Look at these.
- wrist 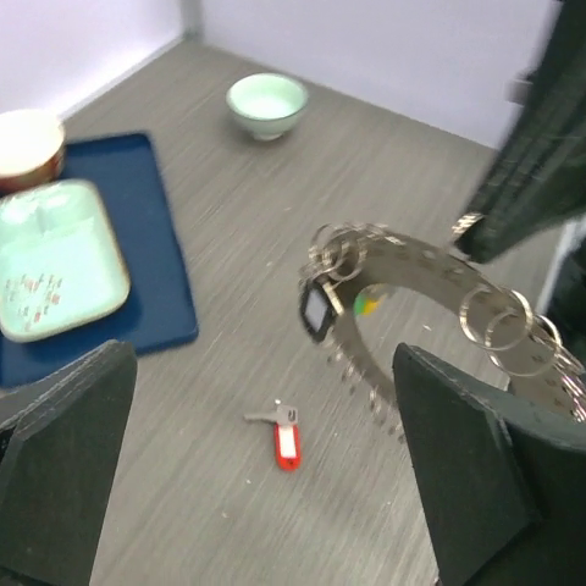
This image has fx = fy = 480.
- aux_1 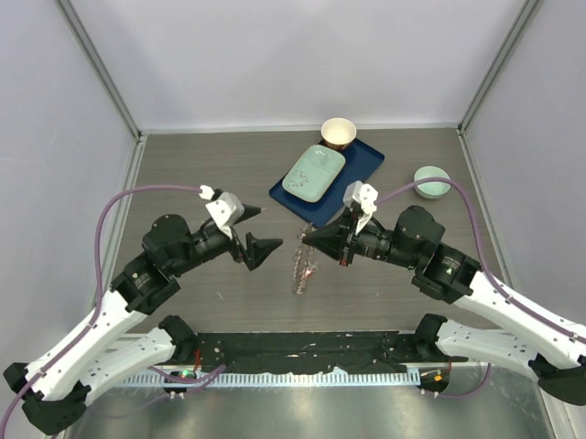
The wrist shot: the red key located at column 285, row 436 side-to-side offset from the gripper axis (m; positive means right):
0.015
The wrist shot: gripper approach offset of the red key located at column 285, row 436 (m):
0.100
